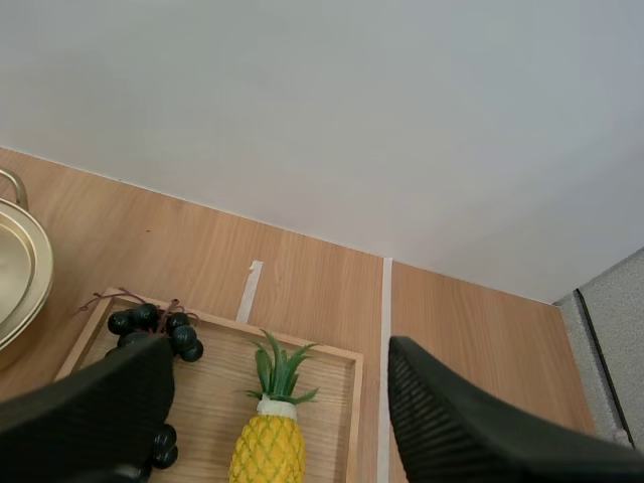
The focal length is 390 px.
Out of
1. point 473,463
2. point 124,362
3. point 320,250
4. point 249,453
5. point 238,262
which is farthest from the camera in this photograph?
point 320,250

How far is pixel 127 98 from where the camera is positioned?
1.255 feet

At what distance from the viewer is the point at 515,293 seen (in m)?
0.551

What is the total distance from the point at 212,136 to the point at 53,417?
0.376 m

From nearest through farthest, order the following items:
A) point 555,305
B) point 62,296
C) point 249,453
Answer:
point 249,453 → point 62,296 → point 555,305

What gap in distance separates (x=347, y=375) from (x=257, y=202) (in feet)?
0.743

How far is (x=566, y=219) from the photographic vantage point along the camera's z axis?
0.436 meters

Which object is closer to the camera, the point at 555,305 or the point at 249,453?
the point at 249,453

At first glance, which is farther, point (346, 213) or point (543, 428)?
point (346, 213)

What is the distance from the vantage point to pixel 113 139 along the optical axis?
0.426 metres

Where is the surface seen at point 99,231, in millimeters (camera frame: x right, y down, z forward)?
(-248, -15, 426)

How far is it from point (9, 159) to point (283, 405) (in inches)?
16.62

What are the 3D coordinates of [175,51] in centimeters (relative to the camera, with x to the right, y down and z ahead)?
(-13.1, -17.0, 34.0)

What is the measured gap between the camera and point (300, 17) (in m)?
0.306

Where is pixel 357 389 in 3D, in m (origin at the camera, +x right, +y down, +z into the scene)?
(0.033, 0.142, 0.383)

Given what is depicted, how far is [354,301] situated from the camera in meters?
0.470

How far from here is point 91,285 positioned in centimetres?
39.0

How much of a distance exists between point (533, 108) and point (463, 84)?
2.70 inches

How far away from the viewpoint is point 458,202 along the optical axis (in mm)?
437

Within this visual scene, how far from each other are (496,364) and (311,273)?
253mm

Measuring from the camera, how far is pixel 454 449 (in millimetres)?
71

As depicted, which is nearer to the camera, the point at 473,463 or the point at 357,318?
the point at 473,463

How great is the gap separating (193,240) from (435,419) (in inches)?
16.40
